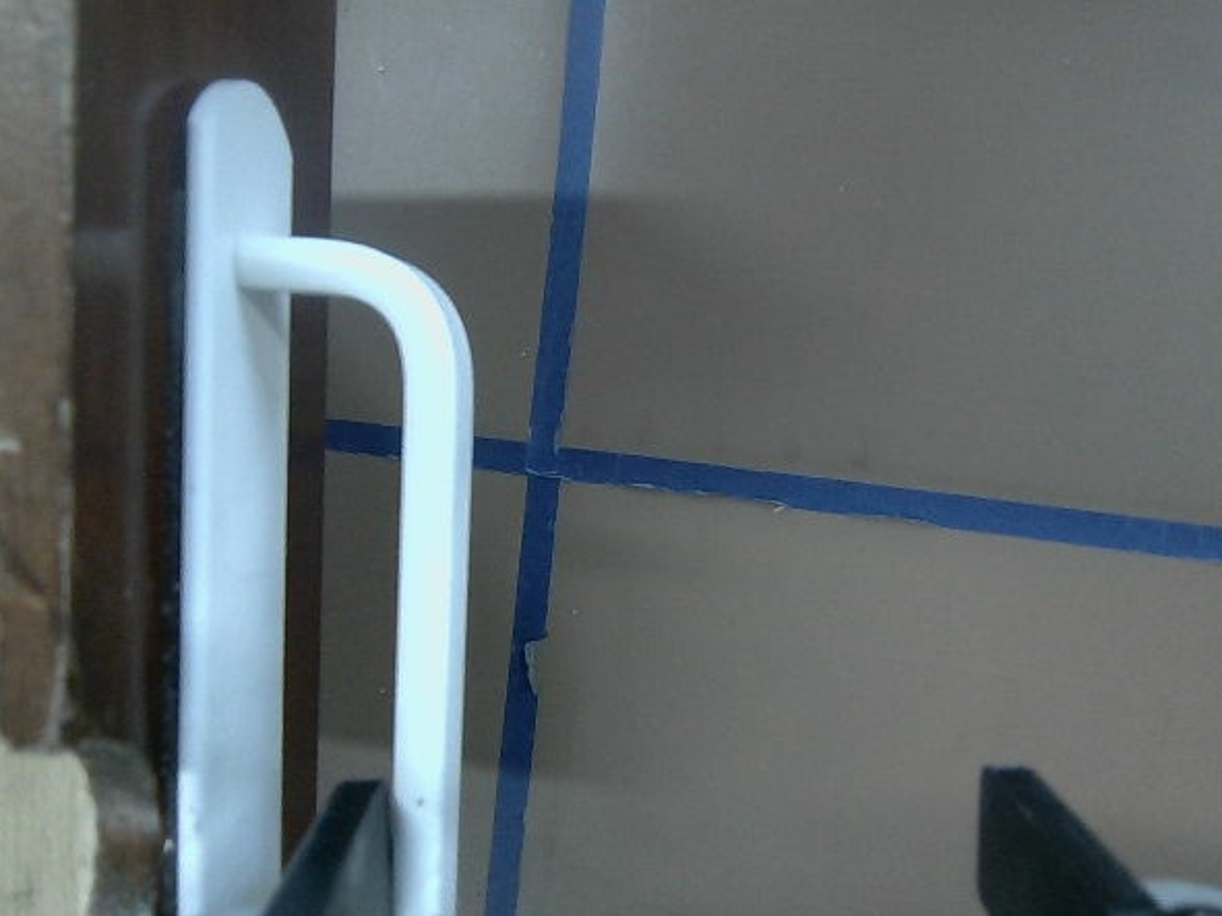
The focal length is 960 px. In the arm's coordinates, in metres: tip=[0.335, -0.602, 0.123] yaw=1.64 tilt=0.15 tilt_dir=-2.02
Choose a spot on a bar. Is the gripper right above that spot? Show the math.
Bar: at (431, 569)
Spot straight below the gripper: (706, 632)
Gap right in the image: about -0.033 m
Gap up in the image: about 0.042 m
Image right, in the arm's axes = (cos(yaw), sin(yaw)) = (cos(1.64), sin(1.64)) = (-0.069, 0.998)
Image up, in the arm's axes = (-sin(yaw), cos(yaw)) = (-0.998, -0.069)
Move = gap right * image right + gap up * image up = -0.033 * (-0.069, 0.998) + 0.042 * (-0.998, -0.069) = (-0.040, -0.036) m
Goal = tip + move = (0.335, -0.602) + (-0.040, -0.036) = (0.295, -0.638) m
Length of the move = sqrt((-0.040)^2 + (-0.036)^2) = 0.054 m
Lined up (within 0.02 m)? 0.054 >= 0.02, so no
